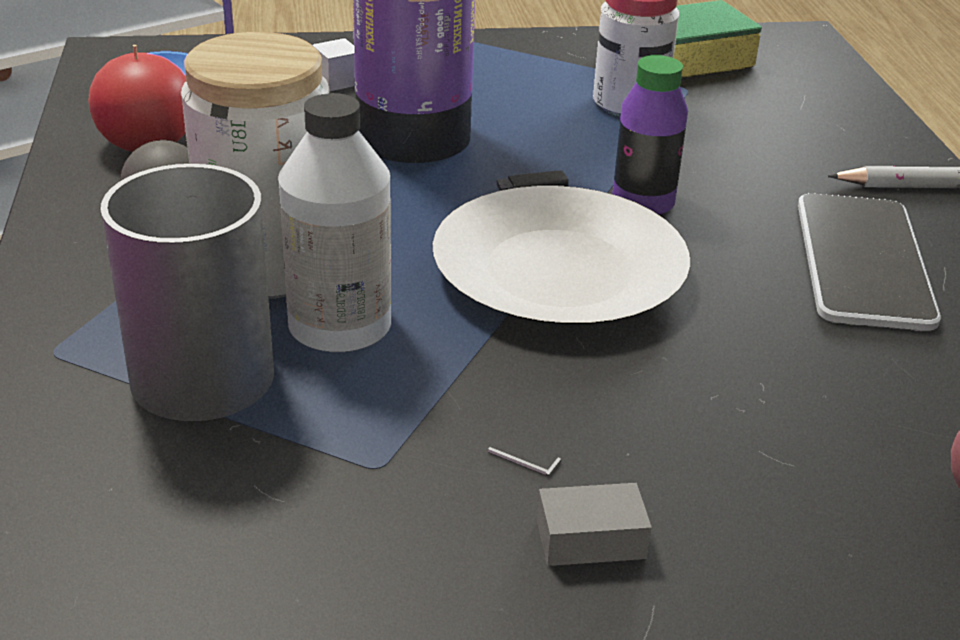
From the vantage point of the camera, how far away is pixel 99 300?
77.2 centimetres

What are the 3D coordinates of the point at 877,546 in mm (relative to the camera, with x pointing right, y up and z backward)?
(197, -112, -620)

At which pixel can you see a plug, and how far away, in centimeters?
(533,180), 89.6 centimeters

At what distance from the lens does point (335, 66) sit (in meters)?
1.02

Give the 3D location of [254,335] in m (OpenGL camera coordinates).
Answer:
(-0.121, -0.008, -0.672)

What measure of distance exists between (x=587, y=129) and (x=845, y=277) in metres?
0.26

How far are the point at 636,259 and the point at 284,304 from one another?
0.23 metres

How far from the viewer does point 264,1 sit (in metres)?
3.14

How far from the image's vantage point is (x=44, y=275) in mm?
792

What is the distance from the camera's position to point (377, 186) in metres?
0.69

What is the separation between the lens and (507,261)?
2.674 feet

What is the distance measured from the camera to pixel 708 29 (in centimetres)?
106.5

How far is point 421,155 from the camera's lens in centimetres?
92.7

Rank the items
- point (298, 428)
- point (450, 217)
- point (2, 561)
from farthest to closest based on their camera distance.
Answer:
point (450, 217)
point (298, 428)
point (2, 561)

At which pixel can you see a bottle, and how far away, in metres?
[336,231], 0.688 metres

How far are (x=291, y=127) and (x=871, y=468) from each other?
1.217 ft

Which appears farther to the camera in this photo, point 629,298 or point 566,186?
point 566,186

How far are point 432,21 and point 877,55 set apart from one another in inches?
93.37

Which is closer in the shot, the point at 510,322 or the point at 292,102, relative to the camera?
the point at 292,102
